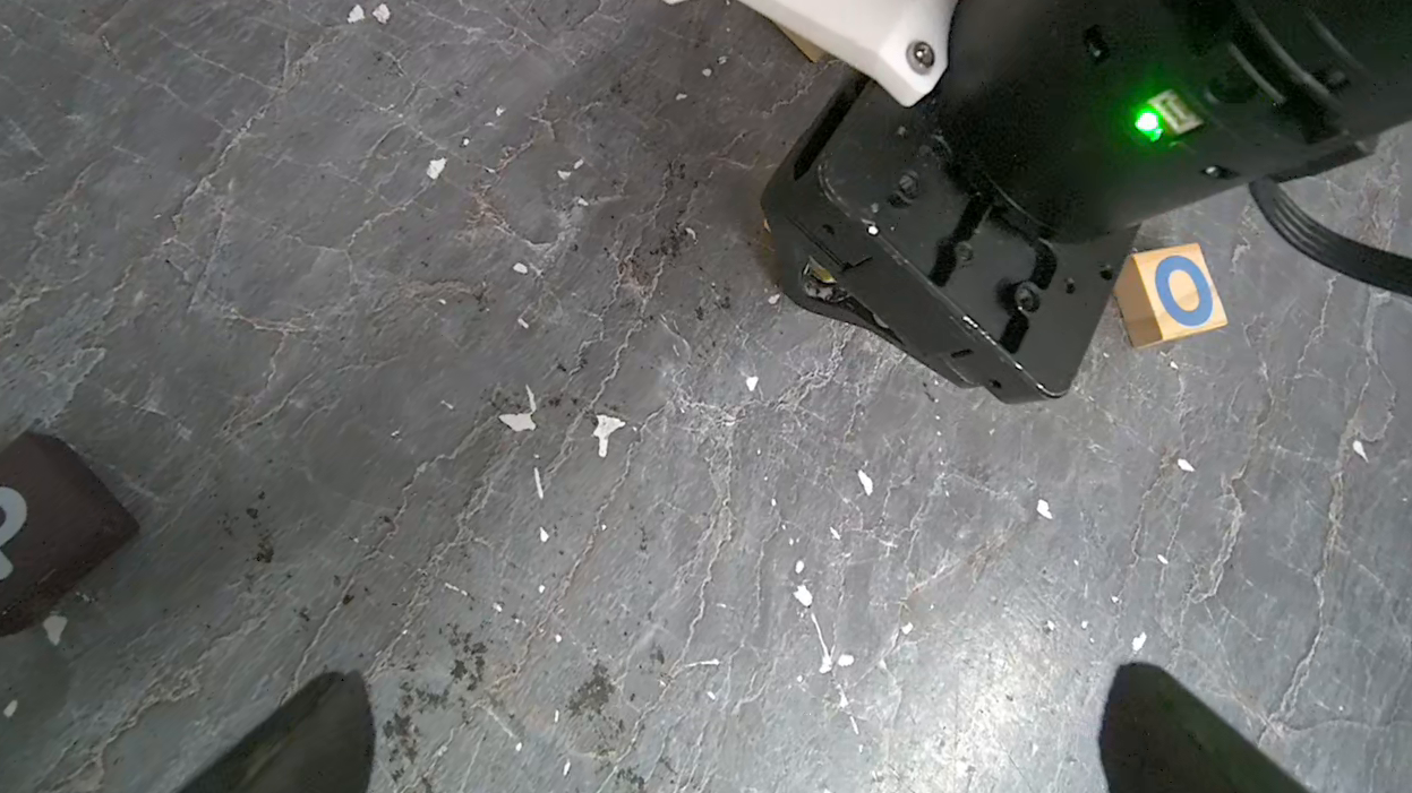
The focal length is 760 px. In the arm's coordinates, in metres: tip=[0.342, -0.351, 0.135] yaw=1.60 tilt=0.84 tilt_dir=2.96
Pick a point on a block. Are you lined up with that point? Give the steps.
Block: at (26, 524)
Spot straight below the gripper: (639, 651)
Gap right in the picture ≈ -0.139 m
Gap up in the picture ≈ 0.028 m
Picture right, in the arm's axes = (cos(yaw), sin(yaw)) = (cos(1.60), sin(1.60)) = (-0.029, 1.000)
Picture up, in the arm's axes = (-sin(yaw), cos(yaw)) = (-1.000, -0.029)
Move = gap right · picture right + gap up · picture up = -0.139 · (-0.029, 1.000) + 0.028 · (-1.000, -0.029) = (-0.024, -0.140) m
Goal = tip + move = (0.342, -0.351) + (-0.024, -0.140) = (0.318, -0.491) m
Distance to move = √((-0.024)² + (-0.140)²) = 0.142 m
Lined up (within 0.02 m)? 0.142 ≥ 0.02, so no
